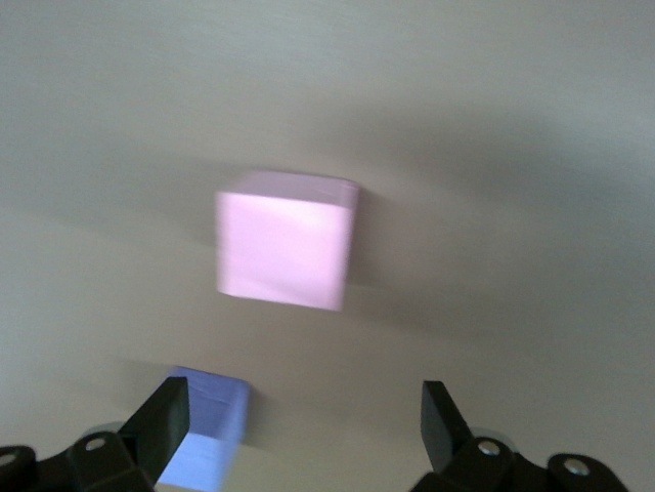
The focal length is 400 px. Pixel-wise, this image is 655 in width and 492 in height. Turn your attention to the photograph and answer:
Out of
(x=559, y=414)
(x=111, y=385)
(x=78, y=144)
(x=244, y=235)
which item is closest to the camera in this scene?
(x=244, y=235)

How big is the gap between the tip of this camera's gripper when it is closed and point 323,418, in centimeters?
18.1

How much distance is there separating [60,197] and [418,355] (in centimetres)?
28.1

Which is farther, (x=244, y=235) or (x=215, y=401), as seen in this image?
(x=215, y=401)

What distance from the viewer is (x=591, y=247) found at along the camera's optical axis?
0.804 ft

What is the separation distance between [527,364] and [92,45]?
0.35 m

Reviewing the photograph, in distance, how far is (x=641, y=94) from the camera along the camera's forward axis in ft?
0.69

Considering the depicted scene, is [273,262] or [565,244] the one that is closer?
[273,262]

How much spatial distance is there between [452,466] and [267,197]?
0.15 m

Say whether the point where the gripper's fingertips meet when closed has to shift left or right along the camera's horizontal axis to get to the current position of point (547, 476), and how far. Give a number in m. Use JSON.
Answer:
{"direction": "right", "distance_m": 0.065}

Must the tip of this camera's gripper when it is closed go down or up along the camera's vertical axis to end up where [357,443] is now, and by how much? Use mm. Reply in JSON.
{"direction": "down", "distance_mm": 100}

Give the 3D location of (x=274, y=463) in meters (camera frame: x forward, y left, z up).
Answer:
(0.356, 0.051, -0.193)

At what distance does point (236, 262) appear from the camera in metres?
0.22

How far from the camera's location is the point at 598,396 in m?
0.28

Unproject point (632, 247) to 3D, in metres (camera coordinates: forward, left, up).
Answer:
(0.242, -0.186, 0.002)

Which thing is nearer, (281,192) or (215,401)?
(281,192)

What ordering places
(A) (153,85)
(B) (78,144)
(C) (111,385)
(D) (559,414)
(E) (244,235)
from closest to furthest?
(E) (244,235) → (A) (153,85) → (B) (78,144) → (D) (559,414) → (C) (111,385)

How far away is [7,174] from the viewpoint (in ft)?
0.91

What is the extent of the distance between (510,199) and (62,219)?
0.31 m

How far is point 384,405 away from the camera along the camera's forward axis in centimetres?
31.4

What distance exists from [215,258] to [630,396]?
1.027 ft

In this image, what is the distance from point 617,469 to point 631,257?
18.2 centimetres

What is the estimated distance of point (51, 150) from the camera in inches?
10.52

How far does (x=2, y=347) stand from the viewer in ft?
1.13

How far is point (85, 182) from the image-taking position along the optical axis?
27.3 centimetres

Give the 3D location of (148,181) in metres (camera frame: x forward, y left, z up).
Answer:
(0.267, 0.123, 0.046)

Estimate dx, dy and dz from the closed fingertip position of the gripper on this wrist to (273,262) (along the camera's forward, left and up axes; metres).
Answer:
(0.050, 0.020, 0.056)
